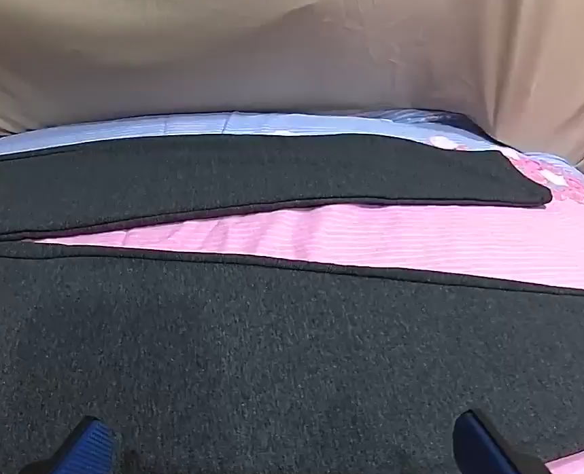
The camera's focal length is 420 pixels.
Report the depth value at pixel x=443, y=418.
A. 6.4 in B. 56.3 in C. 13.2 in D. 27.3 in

A. 6.4 in

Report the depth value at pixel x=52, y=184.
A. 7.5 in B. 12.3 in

B. 12.3 in

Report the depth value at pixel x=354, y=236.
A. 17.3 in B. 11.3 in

B. 11.3 in

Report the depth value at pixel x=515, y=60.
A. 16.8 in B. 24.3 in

A. 16.8 in

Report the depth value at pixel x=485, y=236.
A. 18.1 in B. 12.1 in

B. 12.1 in

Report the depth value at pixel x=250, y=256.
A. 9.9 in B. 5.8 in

A. 9.9 in

